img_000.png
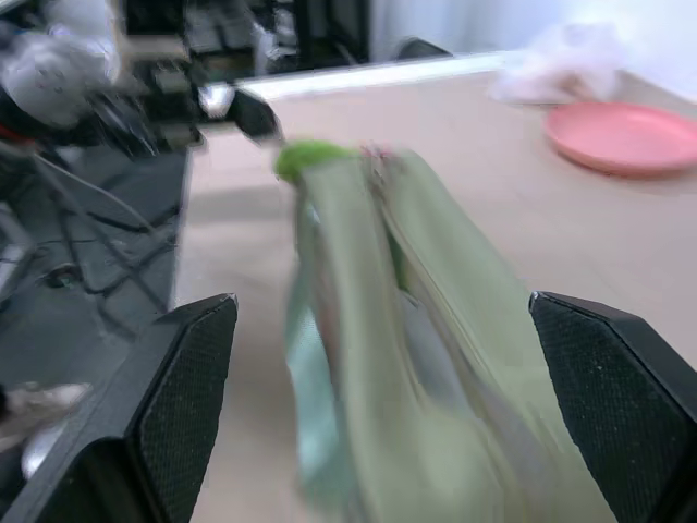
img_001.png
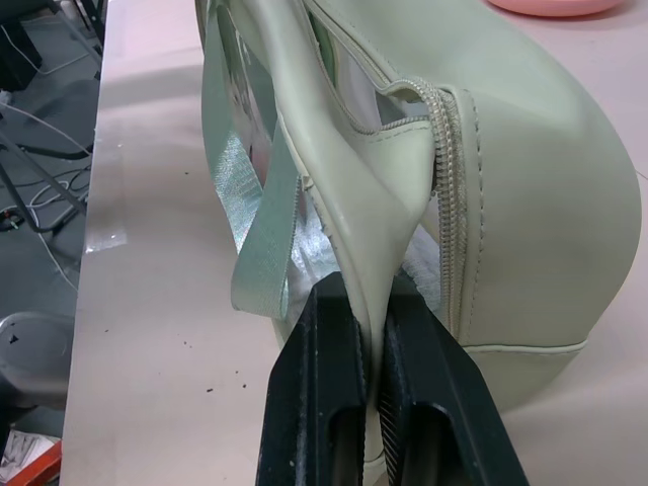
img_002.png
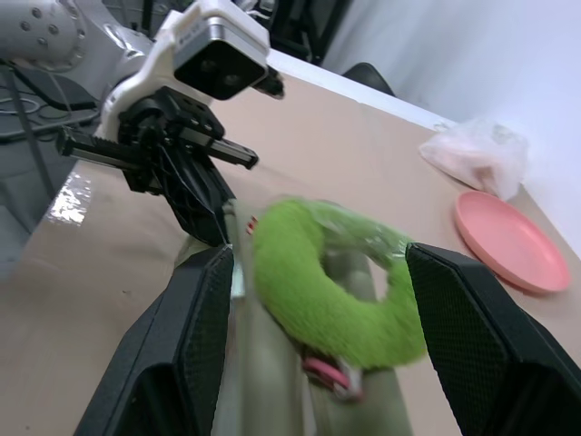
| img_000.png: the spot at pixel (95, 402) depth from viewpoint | 61 millimeters |
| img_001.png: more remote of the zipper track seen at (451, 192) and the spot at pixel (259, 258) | the spot at pixel (259, 258) |
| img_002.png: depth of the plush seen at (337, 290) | 142 millimeters |
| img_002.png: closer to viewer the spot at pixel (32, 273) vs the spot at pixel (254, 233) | the spot at pixel (254, 233) |
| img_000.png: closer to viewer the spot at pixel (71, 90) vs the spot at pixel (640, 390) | the spot at pixel (640, 390) |
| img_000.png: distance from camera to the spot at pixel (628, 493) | 70 millimeters |
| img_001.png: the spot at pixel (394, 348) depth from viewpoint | 63 millimeters |
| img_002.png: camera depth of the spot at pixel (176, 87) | 205 millimeters |
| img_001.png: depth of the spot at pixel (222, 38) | 174 millimeters |
